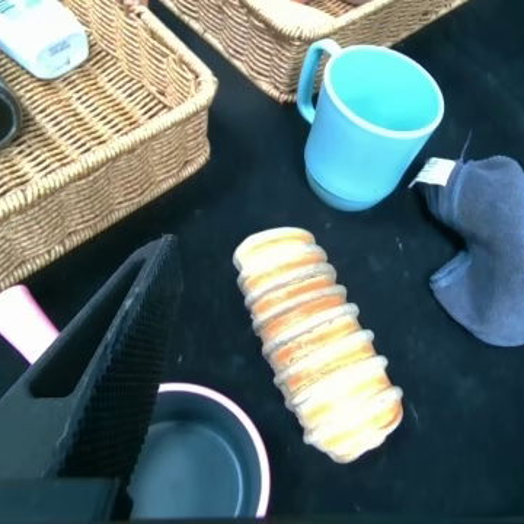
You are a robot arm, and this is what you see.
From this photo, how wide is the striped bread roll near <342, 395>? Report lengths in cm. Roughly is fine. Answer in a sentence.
I'd say 6 centimetres.
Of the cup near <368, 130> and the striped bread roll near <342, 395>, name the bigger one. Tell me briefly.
Going with the striped bread roll.
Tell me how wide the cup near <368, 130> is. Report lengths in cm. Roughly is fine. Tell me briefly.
Looks like 8 centimetres.
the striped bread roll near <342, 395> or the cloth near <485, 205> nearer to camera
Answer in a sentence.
I'd say the striped bread roll.
